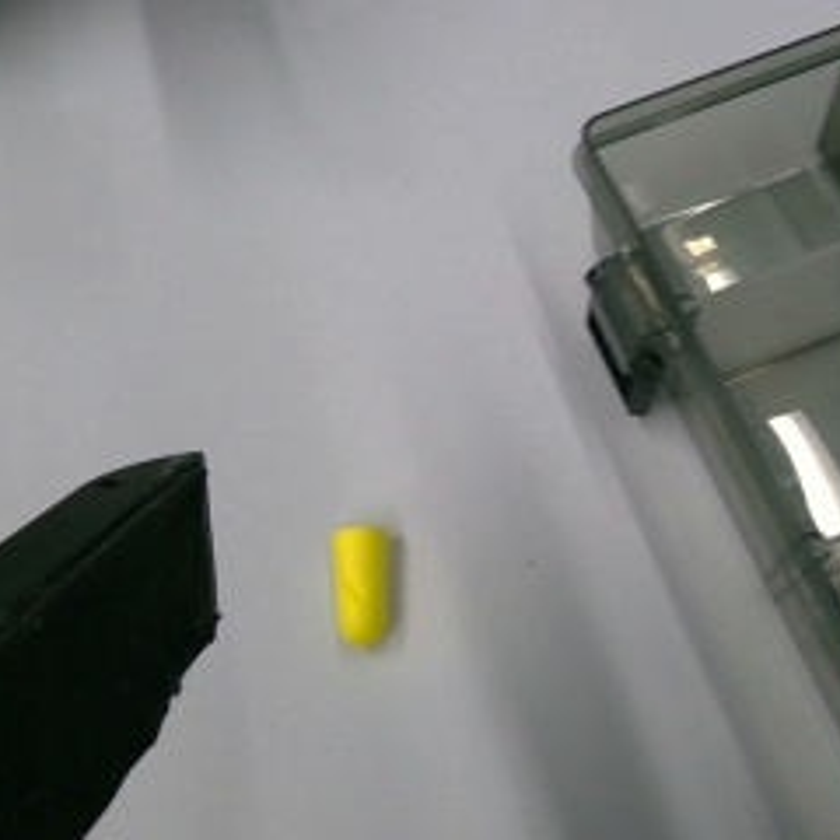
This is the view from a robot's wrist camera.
Prompt: What would you say the width of the yellow earplug near column 362, row 540 is (inches)?
Response: Close to 0.5 inches.

Prompt: From where this photo was taken, how far away is the yellow earplug near column 362, row 540 (inches)?
Response: 6.6 inches, roughly.

Prompt: What would a ruler say the yellow earplug near column 362, row 540 is, lengthwise (inches)?
Response: Somewhere around 1.0 inches.

